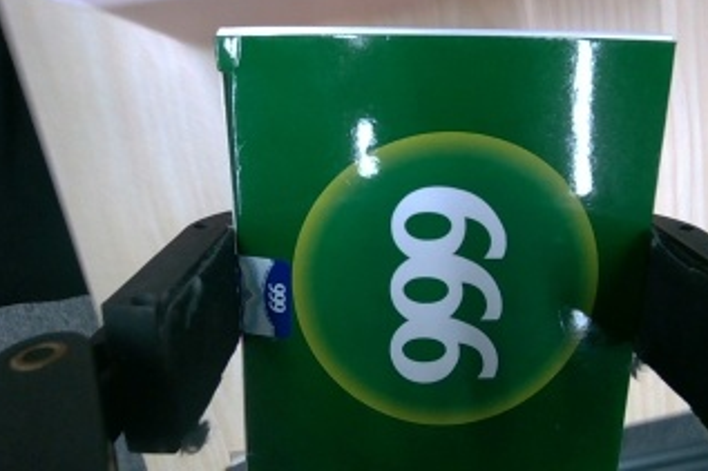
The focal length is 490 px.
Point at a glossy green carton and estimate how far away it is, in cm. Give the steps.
Position in the image: (445, 152)
Opposite edges: (240, 250), (646, 250)
Size in pixels = 646 − 240 = 406 px
Real size ≈ 7.2 cm
Depth = focal length × real size ÷ size in pixels = 490 × 7.2 ÷ 406 = 8.7 cm
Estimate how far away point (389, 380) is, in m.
0.09
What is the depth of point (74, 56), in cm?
24.9
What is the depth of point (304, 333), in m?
0.09
